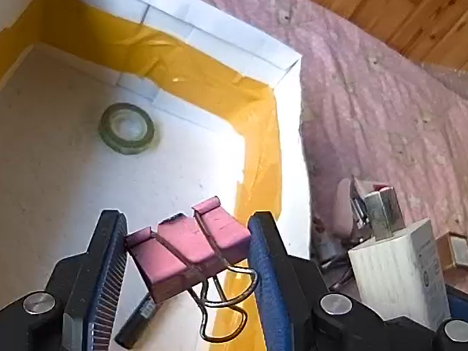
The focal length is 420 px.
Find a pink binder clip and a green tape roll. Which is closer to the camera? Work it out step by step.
Pink binder clip: at (189, 256), depth ≈ 11.3 cm
Green tape roll: at (129, 128), depth ≈ 36.3 cm
Depths: 11.3 < 36.3
Answer: pink binder clip
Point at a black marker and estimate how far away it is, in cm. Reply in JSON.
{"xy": [141, 321], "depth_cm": 25.9}
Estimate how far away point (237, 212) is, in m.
0.334
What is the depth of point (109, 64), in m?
0.378
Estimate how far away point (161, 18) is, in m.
0.335
